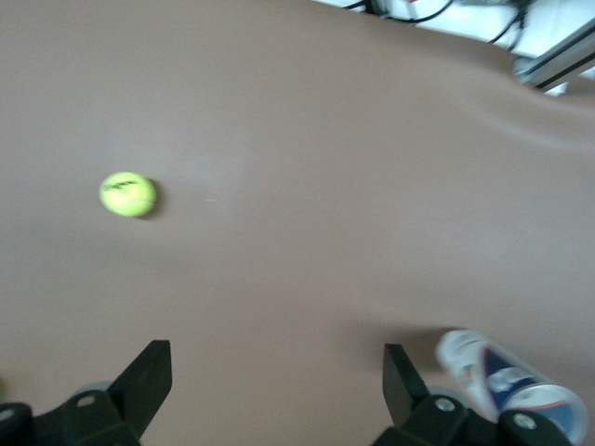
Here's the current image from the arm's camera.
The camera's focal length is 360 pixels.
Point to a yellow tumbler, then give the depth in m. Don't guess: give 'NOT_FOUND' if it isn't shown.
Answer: NOT_FOUND
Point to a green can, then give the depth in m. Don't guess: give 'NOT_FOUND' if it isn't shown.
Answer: NOT_FOUND
